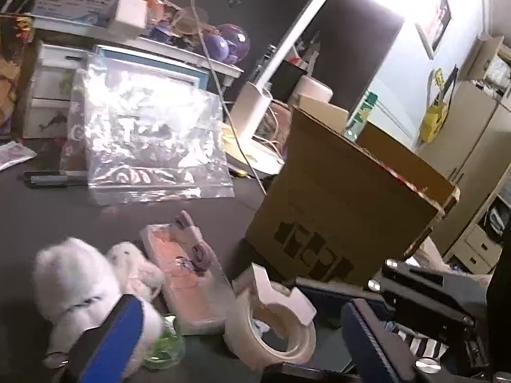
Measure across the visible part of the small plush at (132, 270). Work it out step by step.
Physical size ≈ 5.2 cm
Endpoints: (109, 249), (158, 295)
Apparent size = √((158 - 109)² + (295 - 249)²) = 67 px
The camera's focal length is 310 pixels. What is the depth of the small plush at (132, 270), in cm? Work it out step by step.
Depth = focal length × physical size / apparent size = 310 × 5.2 / 67 = 24.1 cm
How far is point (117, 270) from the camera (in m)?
0.21
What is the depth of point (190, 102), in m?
0.40
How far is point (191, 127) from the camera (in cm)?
40.2
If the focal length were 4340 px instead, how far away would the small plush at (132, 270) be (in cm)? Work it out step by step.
Depth = focal length × physical size / apparent size = 4340 × 5.2 / 67 = 336.8 cm
